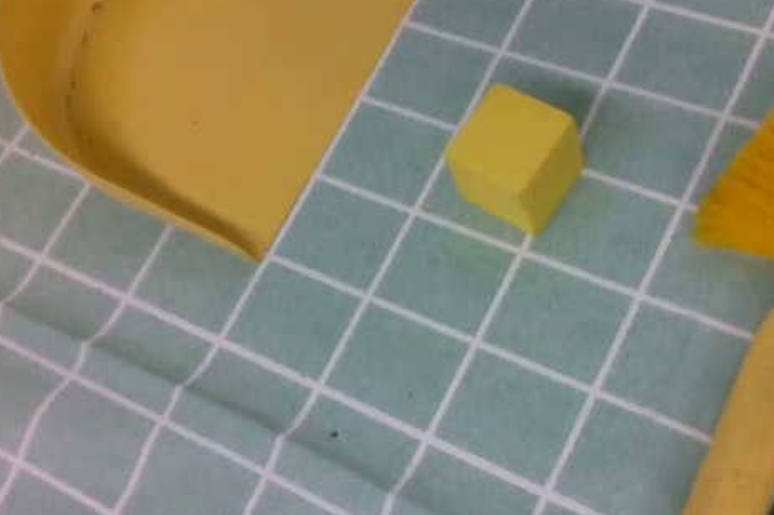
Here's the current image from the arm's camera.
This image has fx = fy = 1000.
Q: if the fingers only open to 8.8 cm, is the cube near (517, 157) narrow enough for them?
[A] Yes
[B] No
A: [A]
Q: The spot occupied by the cube near (517, 157) is where the brush handle near (759, 430) needs to end up; what move in the camera's left/right, up/down and forward/back directions gets it there?
[A] 7.2 cm left, then 9.1 cm down, then 3.5 cm forward
[B] 7.2 cm left, then 9.1 cm up, then 3.5 cm forward
[C] 7.2 cm right, then 9.1 cm up, then 3.5 cm forward
[D] 7.2 cm right, then 9.1 cm down, then 3.5 cm forward
A: [B]
